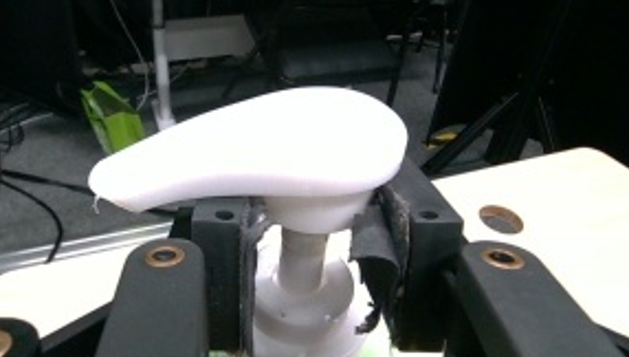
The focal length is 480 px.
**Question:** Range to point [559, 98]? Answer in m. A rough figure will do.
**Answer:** Around 1.53 m

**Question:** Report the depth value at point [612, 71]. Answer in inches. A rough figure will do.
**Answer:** Around 53 in

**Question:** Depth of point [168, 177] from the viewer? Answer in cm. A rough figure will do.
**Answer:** Around 9 cm

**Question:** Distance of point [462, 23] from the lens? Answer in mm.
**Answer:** Around 1387 mm

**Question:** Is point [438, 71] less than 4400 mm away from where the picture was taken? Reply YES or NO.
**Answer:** YES

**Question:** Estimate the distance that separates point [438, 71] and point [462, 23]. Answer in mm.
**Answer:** Around 750 mm

